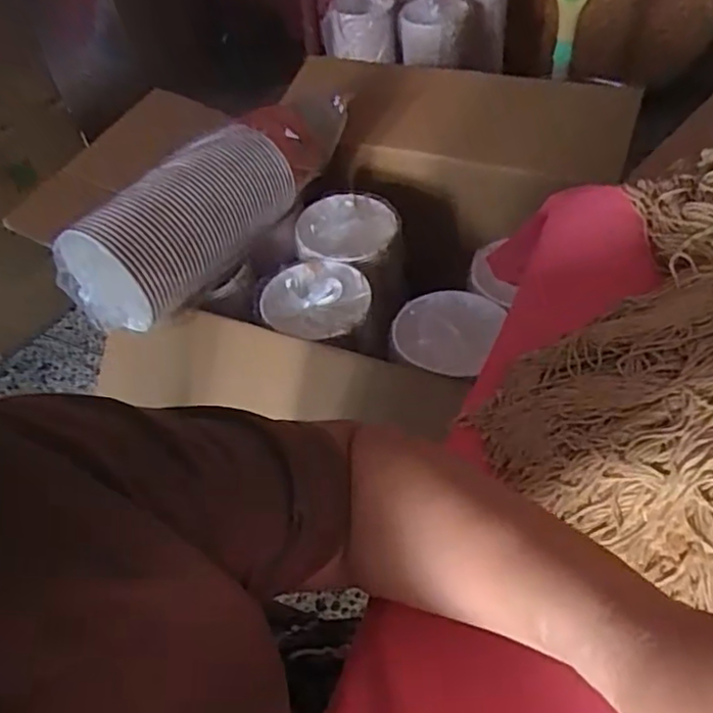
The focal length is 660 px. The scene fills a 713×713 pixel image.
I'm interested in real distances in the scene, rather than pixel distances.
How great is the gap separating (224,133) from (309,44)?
149.1 cm

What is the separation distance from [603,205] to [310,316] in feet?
1.67

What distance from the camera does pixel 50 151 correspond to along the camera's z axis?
143.3 cm

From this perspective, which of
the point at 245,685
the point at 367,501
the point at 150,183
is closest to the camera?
the point at 245,685

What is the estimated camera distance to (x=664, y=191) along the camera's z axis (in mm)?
553

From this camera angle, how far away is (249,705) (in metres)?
0.26

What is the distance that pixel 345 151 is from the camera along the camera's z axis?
1.23m

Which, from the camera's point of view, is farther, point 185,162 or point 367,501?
point 185,162

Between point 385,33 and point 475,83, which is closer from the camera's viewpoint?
point 475,83

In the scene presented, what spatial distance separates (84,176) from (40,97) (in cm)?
18.8

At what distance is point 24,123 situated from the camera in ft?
4.55

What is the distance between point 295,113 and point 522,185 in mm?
407

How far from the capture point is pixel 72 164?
1.39 meters

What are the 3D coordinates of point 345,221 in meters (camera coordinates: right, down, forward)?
(-0.018, -0.224, 1.094)

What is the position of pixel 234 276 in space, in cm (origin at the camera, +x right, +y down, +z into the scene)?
(-18.6, -12.2, 100.9)

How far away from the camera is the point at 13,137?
1.39 metres

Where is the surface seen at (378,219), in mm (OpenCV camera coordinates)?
(37, -229, 1099)

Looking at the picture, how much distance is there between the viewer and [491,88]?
1185mm

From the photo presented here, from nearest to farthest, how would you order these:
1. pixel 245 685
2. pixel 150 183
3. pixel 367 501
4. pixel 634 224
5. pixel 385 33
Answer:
pixel 245 685
pixel 367 501
pixel 634 224
pixel 150 183
pixel 385 33

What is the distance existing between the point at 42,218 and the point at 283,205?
2.476ft

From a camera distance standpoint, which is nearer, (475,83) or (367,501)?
(367,501)

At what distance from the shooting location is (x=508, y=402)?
1.447ft

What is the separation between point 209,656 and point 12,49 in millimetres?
1482
